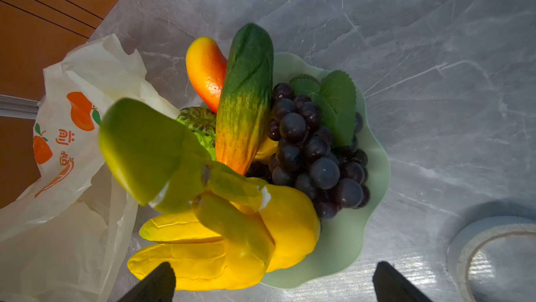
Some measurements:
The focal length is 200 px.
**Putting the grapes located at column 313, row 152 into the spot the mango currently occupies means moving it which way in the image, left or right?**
Left.

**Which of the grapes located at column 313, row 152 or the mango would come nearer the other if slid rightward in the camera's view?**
The mango.

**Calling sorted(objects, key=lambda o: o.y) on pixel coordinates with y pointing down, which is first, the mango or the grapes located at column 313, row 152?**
The mango.

